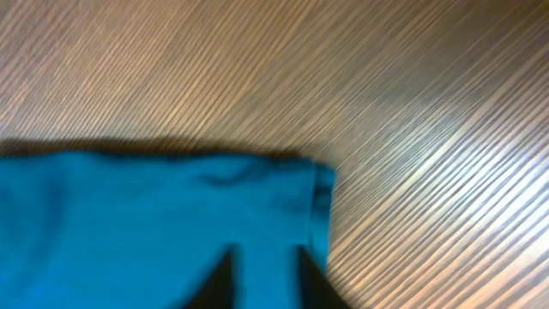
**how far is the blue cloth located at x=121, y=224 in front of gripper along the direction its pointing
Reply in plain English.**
Estimated 3 inches.

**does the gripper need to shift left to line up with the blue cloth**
Yes.

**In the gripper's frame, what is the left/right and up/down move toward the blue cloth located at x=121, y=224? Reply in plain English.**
It's 4 inches to the left and 2 inches down in the gripper's frame.

